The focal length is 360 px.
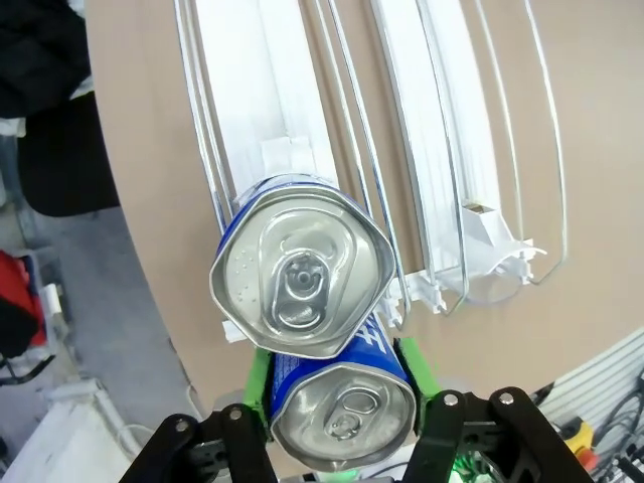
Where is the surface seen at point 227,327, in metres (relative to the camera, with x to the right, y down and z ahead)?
(-0.072, 0.047, 0.249)

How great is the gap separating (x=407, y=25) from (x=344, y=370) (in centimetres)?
22.2

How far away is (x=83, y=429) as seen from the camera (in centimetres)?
105.5

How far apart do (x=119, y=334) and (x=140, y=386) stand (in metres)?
0.23

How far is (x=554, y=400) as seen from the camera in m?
0.52

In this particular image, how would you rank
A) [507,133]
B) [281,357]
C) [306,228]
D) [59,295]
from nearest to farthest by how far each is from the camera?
1. [306,228]
2. [281,357]
3. [507,133]
4. [59,295]

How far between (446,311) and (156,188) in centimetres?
22.9

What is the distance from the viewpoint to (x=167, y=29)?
19.1cm

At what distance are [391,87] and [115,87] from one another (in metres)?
0.19

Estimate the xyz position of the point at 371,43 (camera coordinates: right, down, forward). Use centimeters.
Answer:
(2.8, -14.4, 21.1)

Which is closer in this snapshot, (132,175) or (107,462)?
(132,175)

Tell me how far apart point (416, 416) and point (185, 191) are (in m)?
0.19

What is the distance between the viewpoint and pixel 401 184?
239 millimetres

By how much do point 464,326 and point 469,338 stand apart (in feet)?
0.05

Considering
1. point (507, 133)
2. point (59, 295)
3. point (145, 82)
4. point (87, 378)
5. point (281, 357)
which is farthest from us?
point (87, 378)

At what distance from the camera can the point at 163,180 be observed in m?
0.22

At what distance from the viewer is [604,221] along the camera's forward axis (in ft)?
0.91

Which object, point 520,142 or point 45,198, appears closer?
point 520,142

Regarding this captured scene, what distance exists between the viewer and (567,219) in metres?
0.27

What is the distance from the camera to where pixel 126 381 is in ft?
3.98

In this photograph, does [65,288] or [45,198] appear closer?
[45,198]

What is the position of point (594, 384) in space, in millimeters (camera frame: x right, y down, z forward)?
(499, 234, 531)

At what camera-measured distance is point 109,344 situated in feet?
3.83
